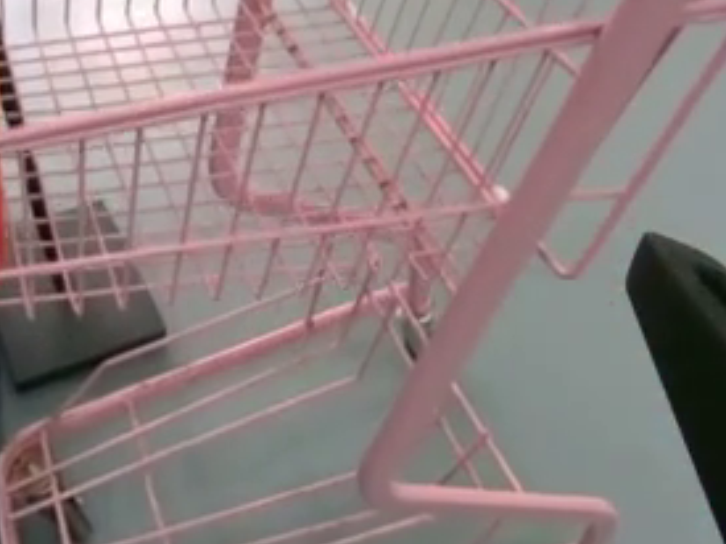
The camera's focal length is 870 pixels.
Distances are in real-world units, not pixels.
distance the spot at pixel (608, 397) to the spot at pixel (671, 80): 0.761 meters
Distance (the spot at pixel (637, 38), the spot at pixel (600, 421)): 0.877 meters
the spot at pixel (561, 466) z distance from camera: 1.155 meters
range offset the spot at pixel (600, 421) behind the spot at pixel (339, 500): 0.158 meters
